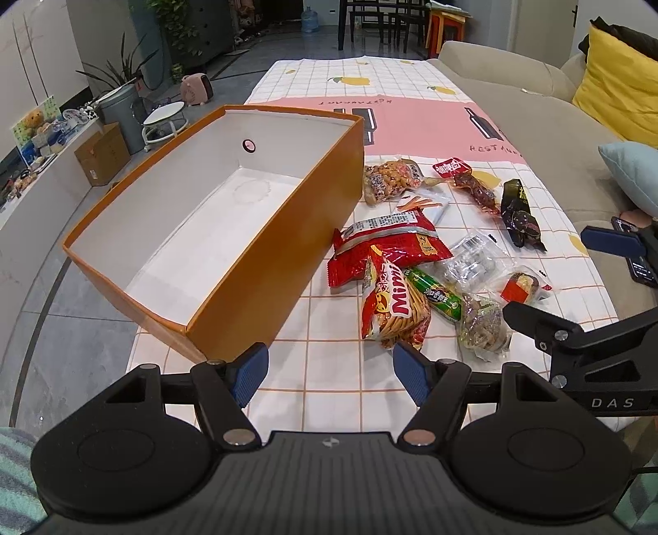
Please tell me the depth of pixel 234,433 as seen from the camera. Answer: 0.06 meters
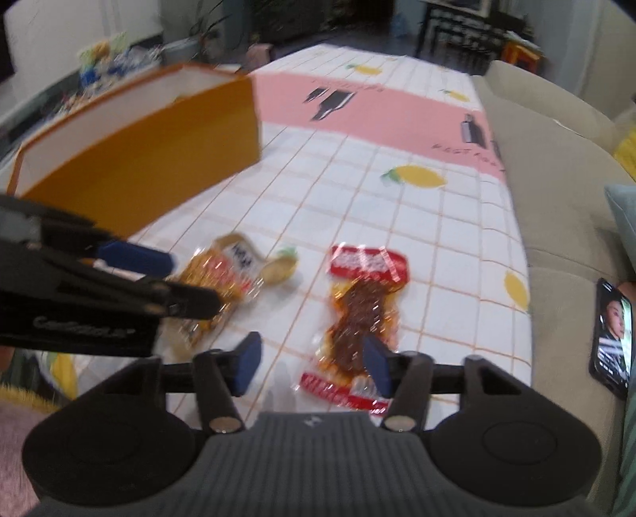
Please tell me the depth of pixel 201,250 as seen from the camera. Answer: 0.26 meters
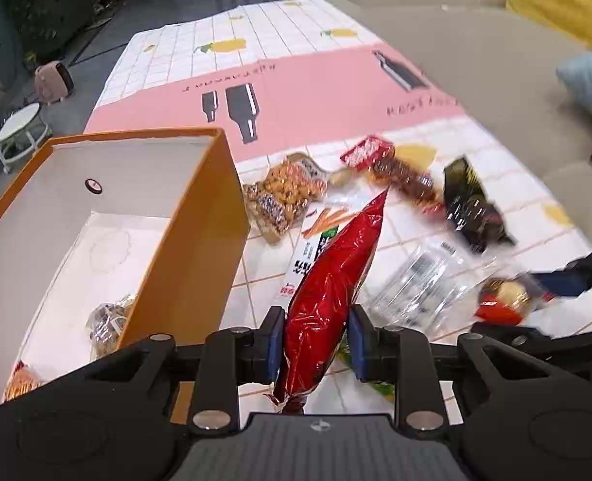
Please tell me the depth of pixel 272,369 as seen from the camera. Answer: 0.10 meters
